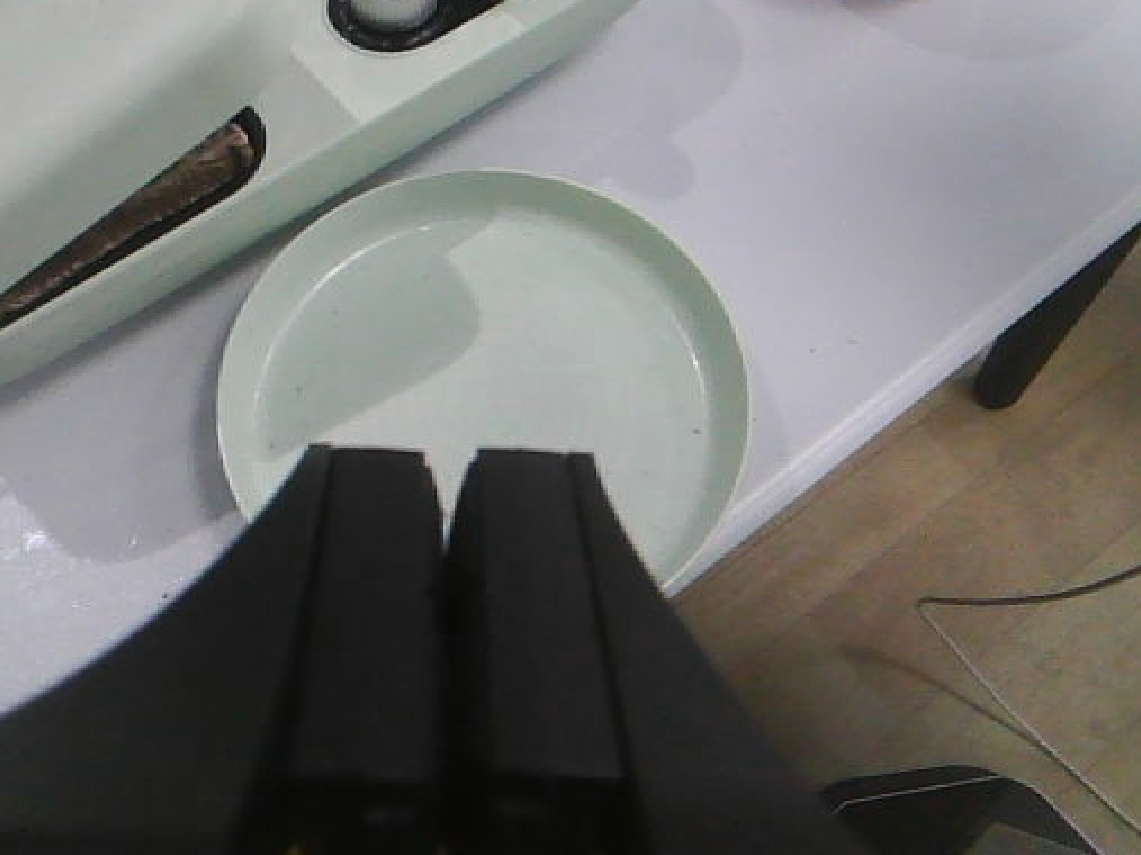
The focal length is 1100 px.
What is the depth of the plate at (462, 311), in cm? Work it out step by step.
Physical span ≈ 18.2 cm
Edges: (238, 320), (748, 404)
Span in the image = √((748 − 238)² + (404 − 320)²) = 517 px
Distance = focal length × physical span ÷ span in the image = 1100 × 18.2 ÷ 517 = 38.7 cm
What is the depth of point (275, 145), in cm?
39.0
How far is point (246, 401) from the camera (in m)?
0.389
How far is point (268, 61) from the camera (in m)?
0.345
